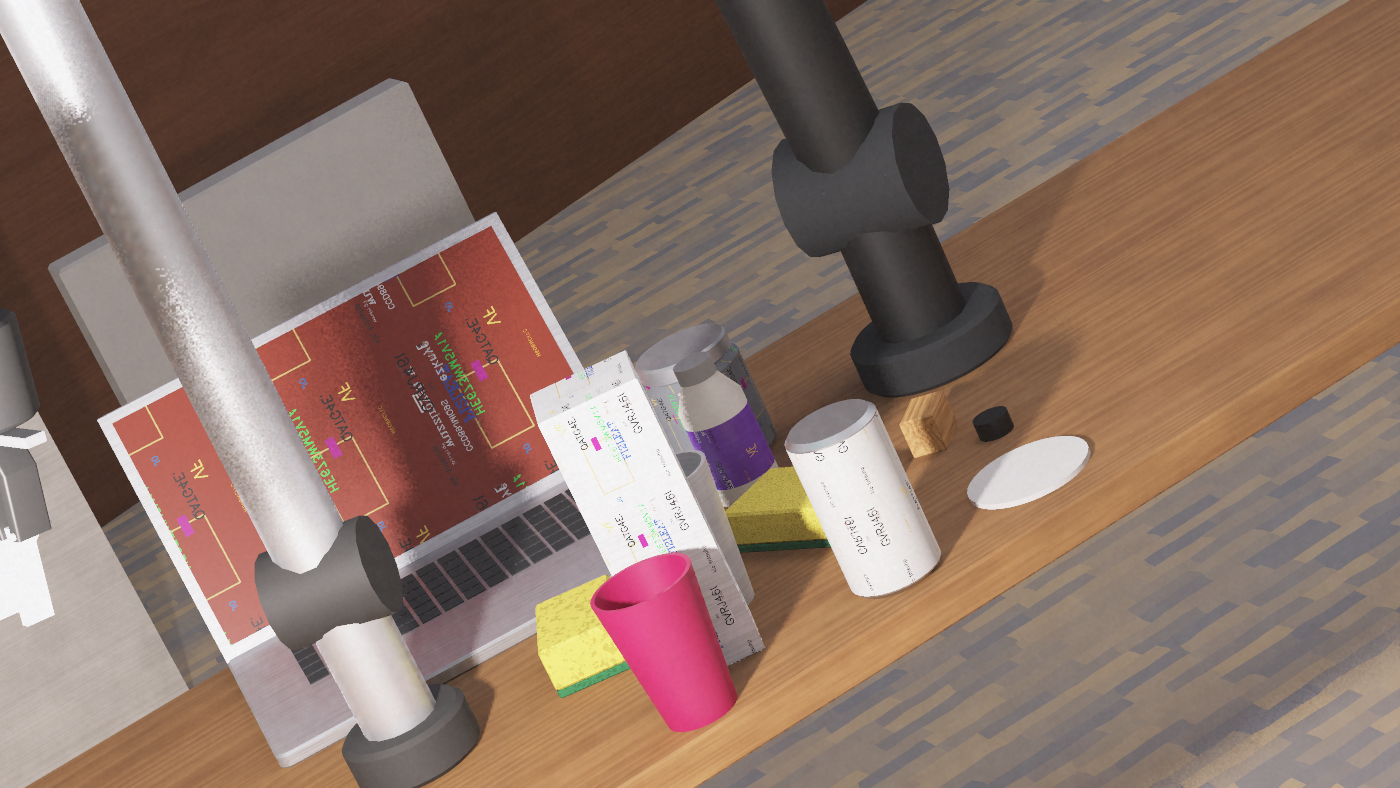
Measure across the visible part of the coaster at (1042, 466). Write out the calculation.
Real size ≈ 8.9 cm
Endpoints: (968, 496), (1088, 448)
Apparent size = √((1088 − 968)² + (496 − 448)²) = 129 px
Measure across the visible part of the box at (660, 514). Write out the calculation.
Real size ≈ 7.2 cm
Endpoints: (597, 545), (696, 498)
Apparent size = √((696 − 597)² + (545 − 498)²) = 110 px
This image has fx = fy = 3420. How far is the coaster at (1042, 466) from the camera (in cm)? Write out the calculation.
Distance from the camera = focal length × real size ÷ apparent size = 3420 × 8.9 ÷ 129 = 236.0 cm
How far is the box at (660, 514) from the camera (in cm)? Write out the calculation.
Distance from the camera = focal length × real size ÷ apparent size = 3420 × 7.2 ÷ 110 = 223.9 cm
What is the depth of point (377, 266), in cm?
407.5
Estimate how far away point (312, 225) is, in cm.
403.6
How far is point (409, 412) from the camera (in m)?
2.72
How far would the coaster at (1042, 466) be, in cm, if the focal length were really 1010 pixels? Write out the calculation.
Distance from the camera = focal length × real size ÷ apparent size = 1010 × 8.9 ÷ 129 = 69.7 cm
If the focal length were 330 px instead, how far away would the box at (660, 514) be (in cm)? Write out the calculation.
Distance from the camera = focal length × real size ÷ apparent size = 330 × 7.2 ÷ 110 = 21.6 cm
